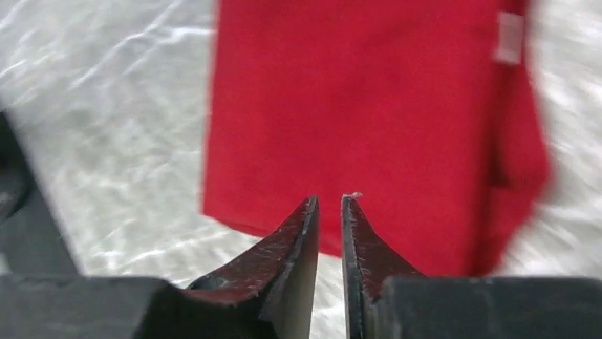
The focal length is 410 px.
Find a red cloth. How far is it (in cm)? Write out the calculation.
Position in the image: (360, 80)
Endpoints: (213, 78), (532, 92)
Size in the image = sqrt((532 - 213)^2 + (92 - 78)^2) = 319 px
True size ≈ 20.6 cm
Depth = focal length * true size / size in the image = 410 * 20.6 / 319 = 26.5 cm
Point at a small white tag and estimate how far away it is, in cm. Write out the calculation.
Position in the image: (511, 24)
Endpoints: (507, 64), (512, 14)
Size in the image = sqrt((512 - 507)^2 + (64 - 14)^2) = 50 px
True size ≈ 2.6 cm
Depth = focal length * true size / size in the image = 410 * 2.6 / 50 = 21.3 cm
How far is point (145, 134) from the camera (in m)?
0.381
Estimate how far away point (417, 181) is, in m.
0.230
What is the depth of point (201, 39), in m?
0.346
